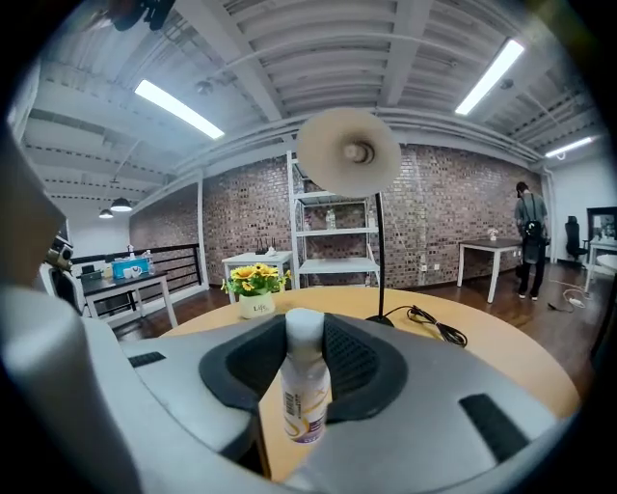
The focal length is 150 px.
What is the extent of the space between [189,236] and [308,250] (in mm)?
2878

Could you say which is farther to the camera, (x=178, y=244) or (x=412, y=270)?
(x=178, y=244)

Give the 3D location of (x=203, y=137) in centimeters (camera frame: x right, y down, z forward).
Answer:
(-194.9, -200.0, 209.9)

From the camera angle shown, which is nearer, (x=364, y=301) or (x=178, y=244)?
(x=364, y=301)

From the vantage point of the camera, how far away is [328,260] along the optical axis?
2.050 meters

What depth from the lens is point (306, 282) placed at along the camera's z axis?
2.255 meters

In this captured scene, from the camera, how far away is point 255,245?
8.237 feet

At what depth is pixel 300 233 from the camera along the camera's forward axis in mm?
1617

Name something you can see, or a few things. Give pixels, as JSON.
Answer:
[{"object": "small white bottle", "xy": [307, 387]}]

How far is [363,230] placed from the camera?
4.929ft

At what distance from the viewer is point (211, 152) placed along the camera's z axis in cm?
215.9

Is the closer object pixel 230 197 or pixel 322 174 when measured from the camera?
pixel 322 174

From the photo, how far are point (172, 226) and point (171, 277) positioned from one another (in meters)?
1.609

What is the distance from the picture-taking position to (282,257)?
1743mm

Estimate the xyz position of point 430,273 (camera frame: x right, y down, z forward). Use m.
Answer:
(2.008, 0.512, 1.895)

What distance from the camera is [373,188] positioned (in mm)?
221

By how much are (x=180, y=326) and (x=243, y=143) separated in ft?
8.578

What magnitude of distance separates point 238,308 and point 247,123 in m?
2.896
